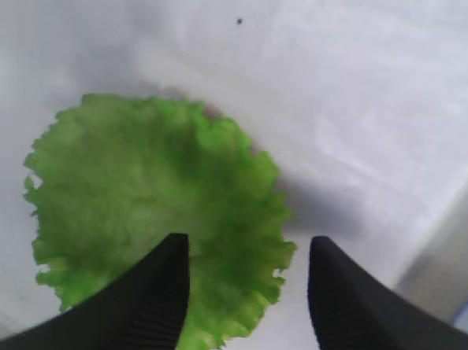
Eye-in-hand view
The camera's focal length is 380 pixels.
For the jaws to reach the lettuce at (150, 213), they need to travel 38 millimeters to the left, 3 millimeters up and 24 millimeters forward.
